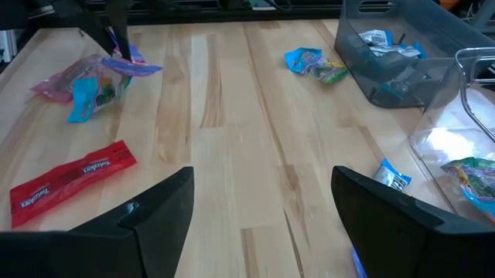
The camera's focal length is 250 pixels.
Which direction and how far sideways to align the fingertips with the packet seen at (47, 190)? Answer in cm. 20.0 cm to the left
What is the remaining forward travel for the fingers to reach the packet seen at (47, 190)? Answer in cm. 10.8 cm
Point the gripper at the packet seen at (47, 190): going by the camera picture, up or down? down
